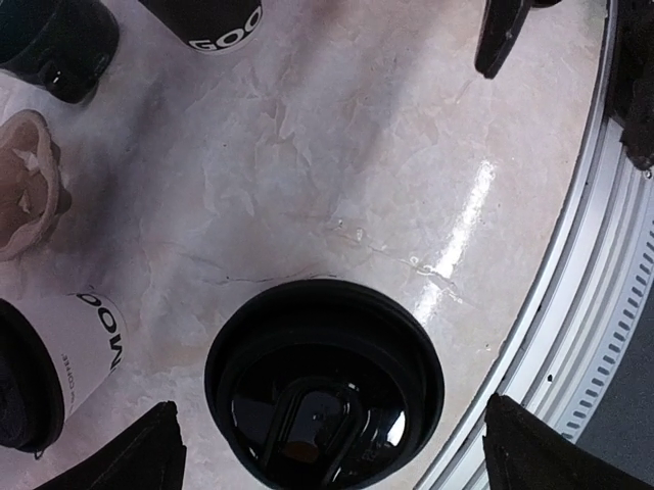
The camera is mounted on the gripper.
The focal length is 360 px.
lateral correction for the moulded tray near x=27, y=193: left
fingertips to the black lid along approach axis: 16 millimetres
the moulded tray approach depth from the jaw tips: 166 millimetres
gripper line-up move for the black lid: 2 millimetres to the left / 1 millimetre up
